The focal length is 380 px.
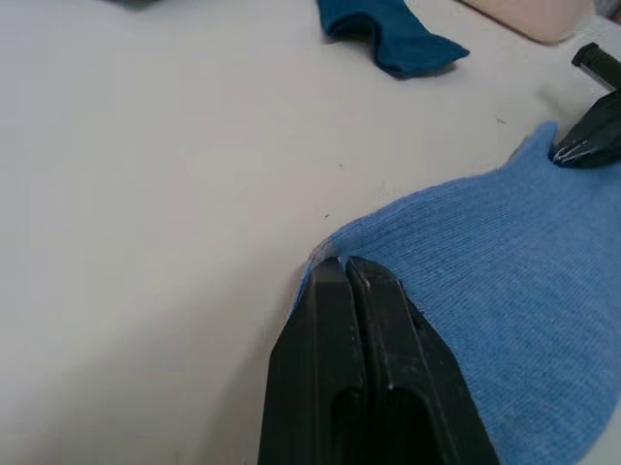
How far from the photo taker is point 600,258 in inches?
5.33

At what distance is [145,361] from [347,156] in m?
0.098

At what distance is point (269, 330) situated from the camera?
0.092 m

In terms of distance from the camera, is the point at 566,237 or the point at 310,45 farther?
the point at 310,45

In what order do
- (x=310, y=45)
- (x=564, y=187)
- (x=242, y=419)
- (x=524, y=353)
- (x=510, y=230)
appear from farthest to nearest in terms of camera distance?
(x=310, y=45) > (x=564, y=187) > (x=510, y=230) > (x=524, y=353) > (x=242, y=419)

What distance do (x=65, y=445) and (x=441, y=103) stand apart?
8.15 inches

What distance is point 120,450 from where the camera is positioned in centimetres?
7.0

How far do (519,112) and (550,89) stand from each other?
0.072 metres

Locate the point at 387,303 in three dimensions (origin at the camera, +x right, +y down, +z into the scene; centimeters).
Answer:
(1.5, 1.4, 7.1)

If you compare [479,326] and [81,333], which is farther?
[479,326]

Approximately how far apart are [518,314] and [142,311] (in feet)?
0.328

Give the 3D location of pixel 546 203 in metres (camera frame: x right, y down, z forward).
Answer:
(0.095, -0.011, 0.152)

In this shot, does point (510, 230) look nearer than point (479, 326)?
No

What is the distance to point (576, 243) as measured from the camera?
5.42 inches

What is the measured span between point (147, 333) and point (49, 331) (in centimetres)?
1.9

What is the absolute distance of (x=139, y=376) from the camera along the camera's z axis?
0.079 metres

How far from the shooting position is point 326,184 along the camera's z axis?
5.07 inches

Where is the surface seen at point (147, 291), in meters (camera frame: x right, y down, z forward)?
(-0.038, 0.014, 0.090)

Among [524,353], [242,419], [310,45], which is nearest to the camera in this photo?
[242,419]

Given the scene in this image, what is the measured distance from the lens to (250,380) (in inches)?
3.30

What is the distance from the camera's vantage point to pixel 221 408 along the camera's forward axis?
7.9 cm

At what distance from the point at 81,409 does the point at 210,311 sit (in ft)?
0.102

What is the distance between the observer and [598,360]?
10.2cm
